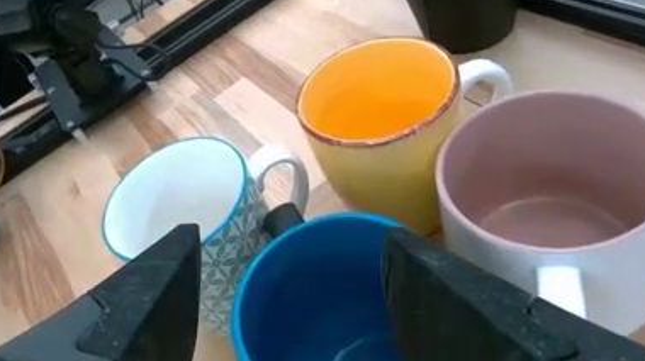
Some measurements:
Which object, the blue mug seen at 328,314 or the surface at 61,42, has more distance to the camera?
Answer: the surface at 61,42
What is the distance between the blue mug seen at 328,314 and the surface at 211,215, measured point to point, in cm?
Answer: 8.0 cm
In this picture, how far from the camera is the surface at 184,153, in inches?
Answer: 12.7 in
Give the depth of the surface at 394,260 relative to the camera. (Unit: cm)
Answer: 9.9 cm
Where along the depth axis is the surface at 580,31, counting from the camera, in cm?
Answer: 52.1 cm
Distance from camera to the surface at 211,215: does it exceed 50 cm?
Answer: no
